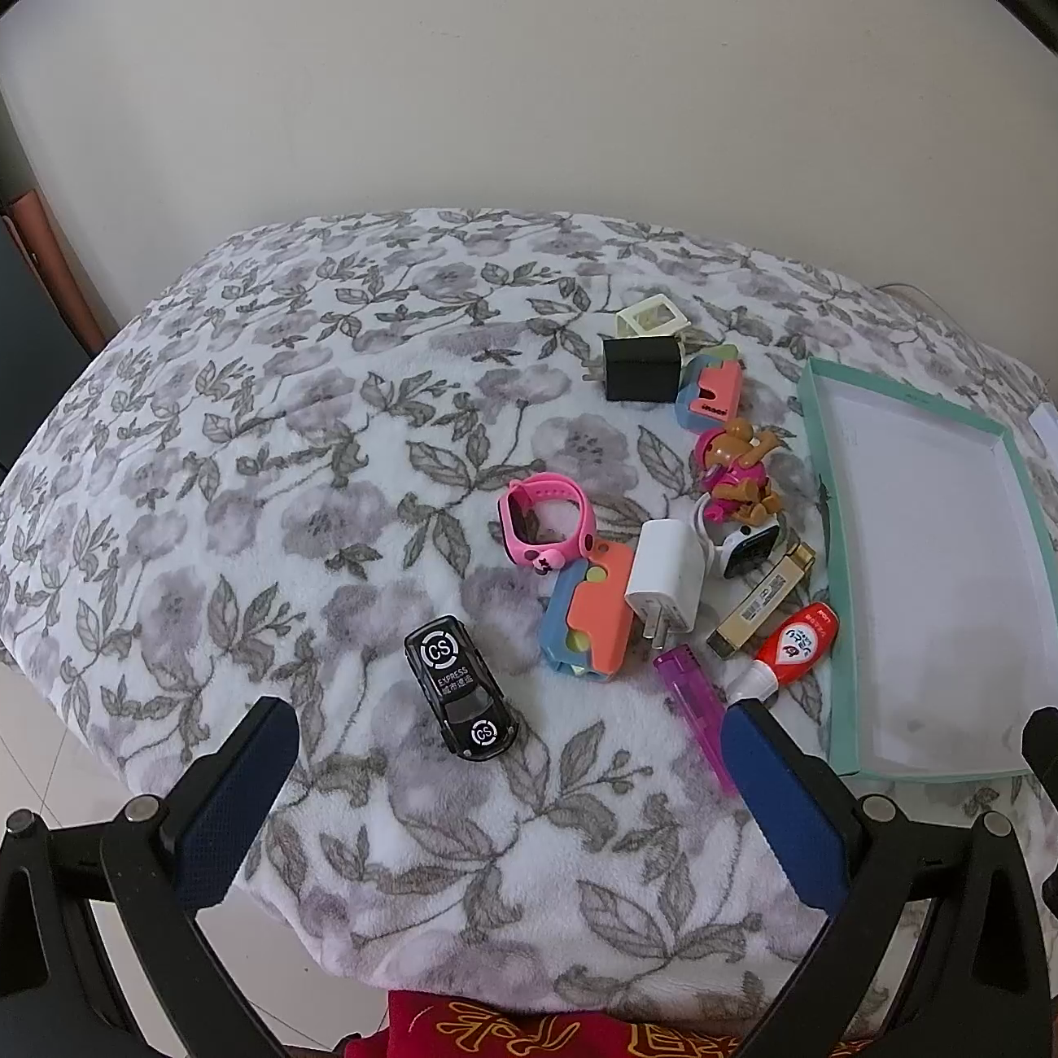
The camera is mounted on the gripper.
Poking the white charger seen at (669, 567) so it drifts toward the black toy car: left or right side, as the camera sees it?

right

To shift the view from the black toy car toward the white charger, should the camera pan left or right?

right

